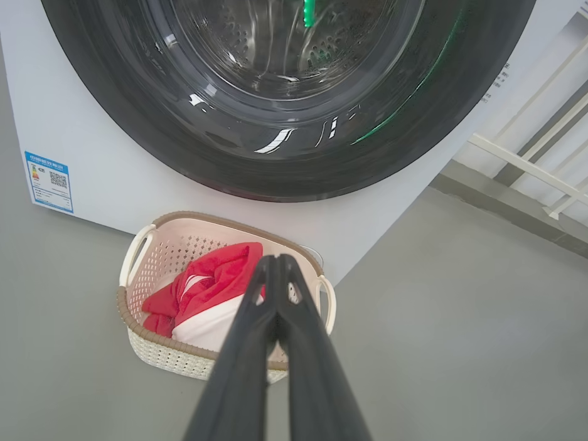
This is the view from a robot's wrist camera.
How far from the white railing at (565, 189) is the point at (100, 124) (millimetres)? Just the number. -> 1970
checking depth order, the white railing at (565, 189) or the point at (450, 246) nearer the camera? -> point at (450, 246)
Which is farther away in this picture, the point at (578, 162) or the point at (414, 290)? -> point at (578, 162)
